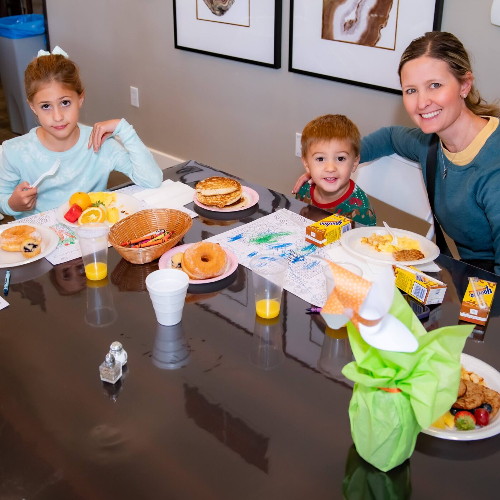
Operator: Please identify which of the gray trash can at (16, 60) and the wicker basket at (146, 227) is nearest the camera.
Robot: Measured from the camera, the closer of the gray trash can at (16, 60) and the wicker basket at (146, 227) is the wicker basket.
Operator: What's the biggest dimension of the wicker basket at (146, 227)?
Robot: The estimate for the length of the wicker basket at (146, 227) is 0.19 meters.
Operator: Let me know whether the pink paper plate at (183, 248) exceeds 0.08 meters in width.
Robot: Yes.
Operator: How far back from the lens is the pink paper plate at (183, 248)?
Robot: The camera is separated from the pink paper plate at (183, 248) by 1.72 meters.
